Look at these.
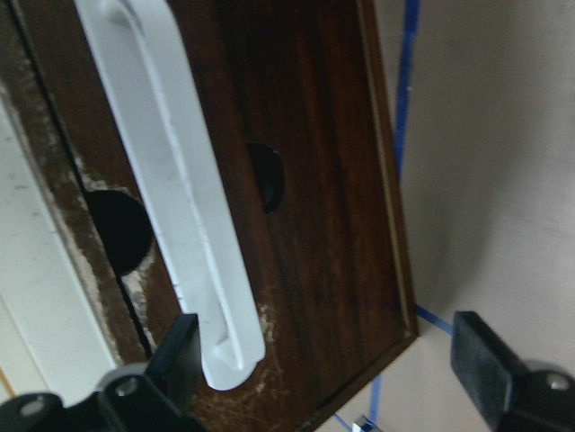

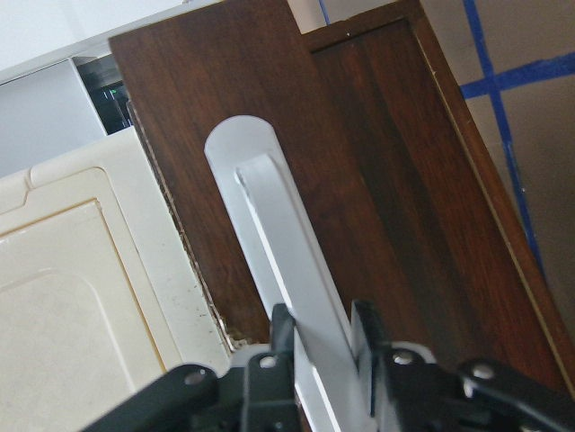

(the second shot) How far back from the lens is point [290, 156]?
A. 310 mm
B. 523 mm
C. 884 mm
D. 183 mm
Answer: D.
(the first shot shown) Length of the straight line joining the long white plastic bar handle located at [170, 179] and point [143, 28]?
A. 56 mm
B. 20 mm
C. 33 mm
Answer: A.
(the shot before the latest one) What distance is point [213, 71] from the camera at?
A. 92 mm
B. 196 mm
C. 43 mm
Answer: B.
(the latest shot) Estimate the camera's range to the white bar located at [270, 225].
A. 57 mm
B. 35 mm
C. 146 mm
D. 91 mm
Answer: C.
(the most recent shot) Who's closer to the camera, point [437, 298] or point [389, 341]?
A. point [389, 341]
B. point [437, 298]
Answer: A.
